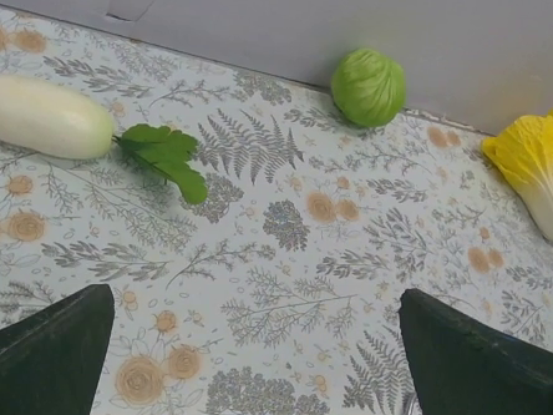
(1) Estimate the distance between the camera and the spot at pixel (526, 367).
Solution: around 9 cm
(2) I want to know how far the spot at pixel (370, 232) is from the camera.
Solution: around 60 cm
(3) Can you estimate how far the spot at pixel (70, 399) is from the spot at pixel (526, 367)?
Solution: around 10 cm
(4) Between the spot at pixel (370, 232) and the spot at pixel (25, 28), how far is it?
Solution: around 44 cm
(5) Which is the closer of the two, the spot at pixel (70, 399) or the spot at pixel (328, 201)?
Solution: the spot at pixel (70, 399)
